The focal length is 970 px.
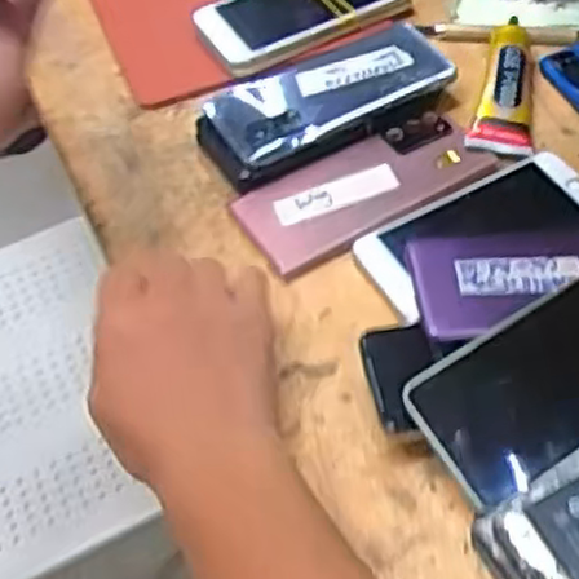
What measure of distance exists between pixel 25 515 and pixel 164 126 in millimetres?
354

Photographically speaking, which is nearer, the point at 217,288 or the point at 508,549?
the point at 508,549

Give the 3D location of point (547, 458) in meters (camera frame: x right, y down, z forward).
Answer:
(0.125, 0.082, 0.458)

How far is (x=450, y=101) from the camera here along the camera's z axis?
0.648 m

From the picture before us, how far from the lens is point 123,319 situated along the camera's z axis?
1.534 ft

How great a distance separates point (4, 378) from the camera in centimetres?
90.8

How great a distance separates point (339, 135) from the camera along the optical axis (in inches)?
24.52

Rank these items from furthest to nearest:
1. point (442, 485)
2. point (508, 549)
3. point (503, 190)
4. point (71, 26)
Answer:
point (71, 26) > point (503, 190) > point (442, 485) > point (508, 549)

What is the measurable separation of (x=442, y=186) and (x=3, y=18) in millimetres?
273

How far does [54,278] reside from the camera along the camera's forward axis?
3.141 ft

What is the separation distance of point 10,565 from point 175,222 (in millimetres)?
344

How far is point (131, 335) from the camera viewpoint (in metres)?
0.461

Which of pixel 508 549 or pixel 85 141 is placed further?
pixel 85 141

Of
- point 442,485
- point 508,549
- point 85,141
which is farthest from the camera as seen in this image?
point 85,141

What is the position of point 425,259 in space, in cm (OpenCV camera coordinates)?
(7.6, -1.7, 53.0)

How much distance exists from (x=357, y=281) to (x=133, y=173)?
174 millimetres

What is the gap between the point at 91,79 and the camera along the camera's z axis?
710 mm

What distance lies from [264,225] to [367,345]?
0.413ft

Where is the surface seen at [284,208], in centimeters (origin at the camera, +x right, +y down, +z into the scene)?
(-0.2, -5.0, 60.0)

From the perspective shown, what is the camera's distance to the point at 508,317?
492 millimetres

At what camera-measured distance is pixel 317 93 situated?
637mm

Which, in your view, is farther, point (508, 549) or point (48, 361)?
point (48, 361)

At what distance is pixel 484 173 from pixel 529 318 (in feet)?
0.475
